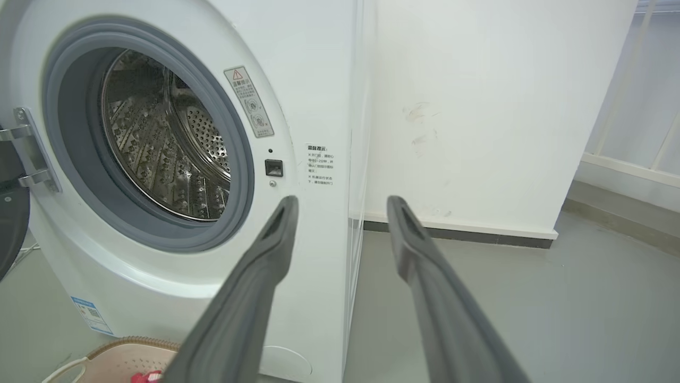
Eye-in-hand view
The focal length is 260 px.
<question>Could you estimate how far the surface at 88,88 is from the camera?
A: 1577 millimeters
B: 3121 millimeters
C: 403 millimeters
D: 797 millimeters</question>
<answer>C</answer>
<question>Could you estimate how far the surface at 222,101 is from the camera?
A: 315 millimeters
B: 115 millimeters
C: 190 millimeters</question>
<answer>A</answer>
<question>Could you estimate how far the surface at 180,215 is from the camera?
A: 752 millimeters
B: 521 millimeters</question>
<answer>B</answer>
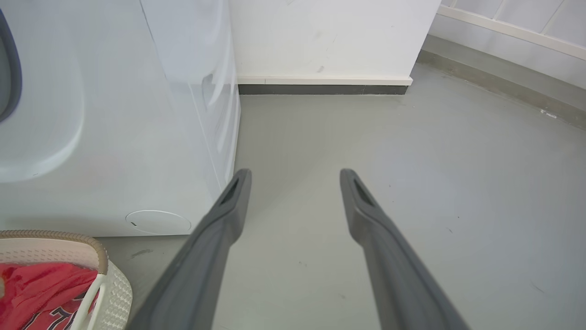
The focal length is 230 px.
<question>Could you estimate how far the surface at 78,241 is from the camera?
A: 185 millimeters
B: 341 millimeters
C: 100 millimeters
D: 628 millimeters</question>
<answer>B</answer>
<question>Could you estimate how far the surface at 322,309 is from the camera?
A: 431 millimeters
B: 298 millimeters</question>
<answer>A</answer>
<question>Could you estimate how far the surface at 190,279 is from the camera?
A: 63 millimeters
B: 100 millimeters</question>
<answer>A</answer>
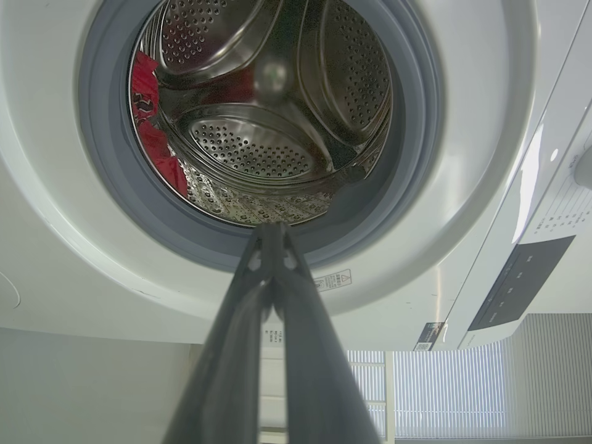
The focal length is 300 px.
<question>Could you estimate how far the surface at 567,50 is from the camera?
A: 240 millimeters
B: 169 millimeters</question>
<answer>A</answer>
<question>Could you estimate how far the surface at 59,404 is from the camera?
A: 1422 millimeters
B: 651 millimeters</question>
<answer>B</answer>
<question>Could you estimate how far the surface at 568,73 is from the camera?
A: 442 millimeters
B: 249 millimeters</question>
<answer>B</answer>
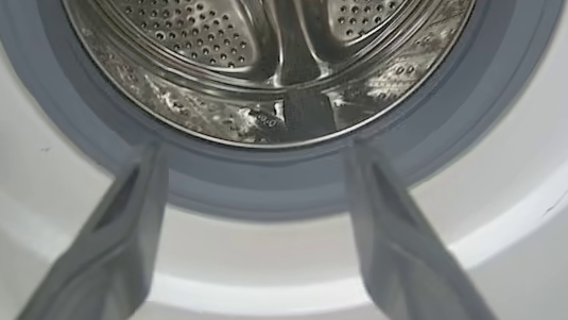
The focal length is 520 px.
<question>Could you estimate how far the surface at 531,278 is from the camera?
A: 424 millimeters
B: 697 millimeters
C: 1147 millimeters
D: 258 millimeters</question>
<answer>A</answer>
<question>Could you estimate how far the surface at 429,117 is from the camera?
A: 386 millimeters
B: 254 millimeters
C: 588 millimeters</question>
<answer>A</answer>
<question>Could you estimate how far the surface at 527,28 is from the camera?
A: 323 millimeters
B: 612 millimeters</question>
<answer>A</answer>
